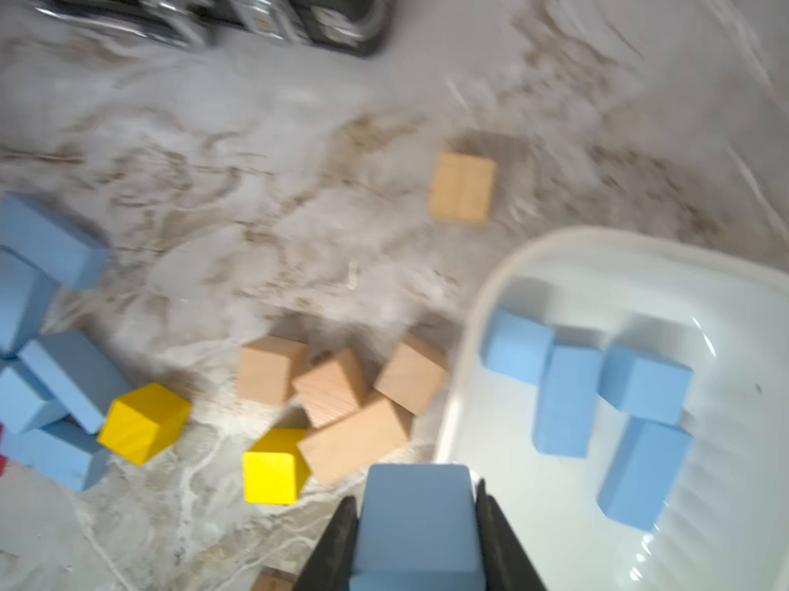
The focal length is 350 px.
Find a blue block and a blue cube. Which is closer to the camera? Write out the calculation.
Blue block: pixel (27, 226), depth ≈ 21.1 cm
Blue cube: pixel (518, 340), depth ≈ 18.2 cm
Depths: 18.2 < 21.1
Closer: blue cube
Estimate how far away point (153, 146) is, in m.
0.21
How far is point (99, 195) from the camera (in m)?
0.22
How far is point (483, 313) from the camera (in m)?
0.15
